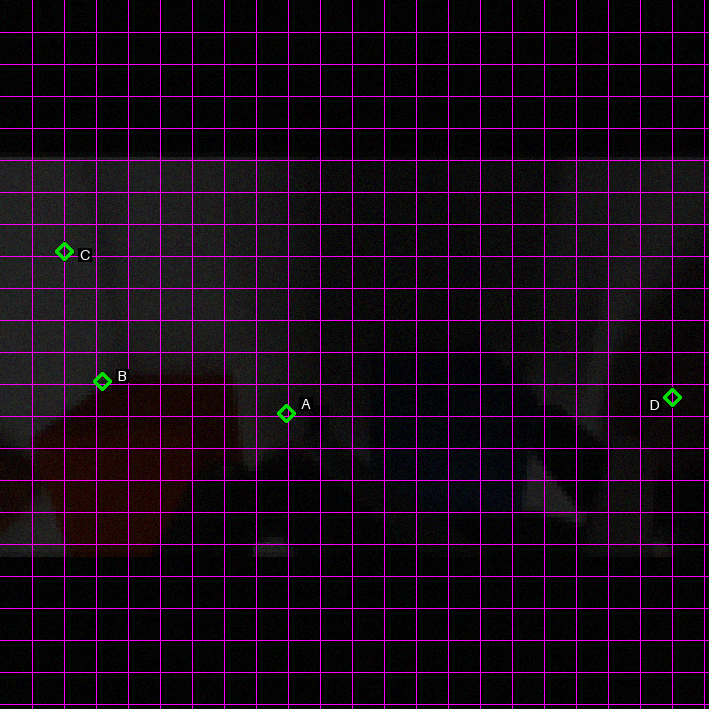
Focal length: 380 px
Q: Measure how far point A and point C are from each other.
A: 11.7 cm
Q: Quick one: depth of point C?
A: 16.2 cm
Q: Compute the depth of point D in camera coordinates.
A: 16.1 cm
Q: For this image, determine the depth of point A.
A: 18.7 cm
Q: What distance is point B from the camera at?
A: 18.0 cm
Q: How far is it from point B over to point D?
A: 25.3 cm
